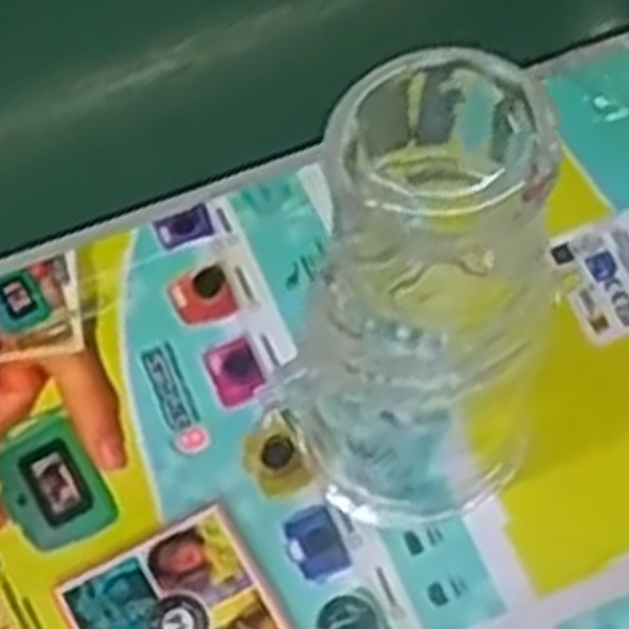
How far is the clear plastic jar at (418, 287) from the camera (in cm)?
39.8
